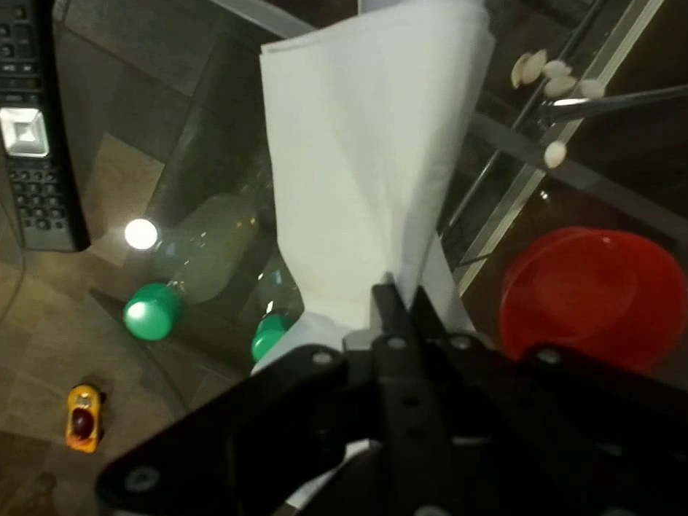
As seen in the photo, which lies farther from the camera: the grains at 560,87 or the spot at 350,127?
That's the grains at 560,87.
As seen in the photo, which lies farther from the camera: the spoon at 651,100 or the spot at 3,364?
That's the spot at 3,364.
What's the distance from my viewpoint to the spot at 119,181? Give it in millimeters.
It's 425 mm away.
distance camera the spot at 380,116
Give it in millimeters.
Roughly 159 mm from the viewpoint.
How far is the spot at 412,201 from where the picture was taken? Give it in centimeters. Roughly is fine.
16 cm.
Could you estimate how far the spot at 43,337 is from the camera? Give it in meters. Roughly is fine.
Depth: 0.49 m.
